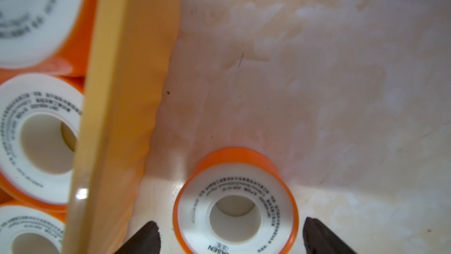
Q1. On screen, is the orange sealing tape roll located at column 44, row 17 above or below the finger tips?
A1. above

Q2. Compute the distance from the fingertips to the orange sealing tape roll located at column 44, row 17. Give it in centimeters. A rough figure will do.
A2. 11

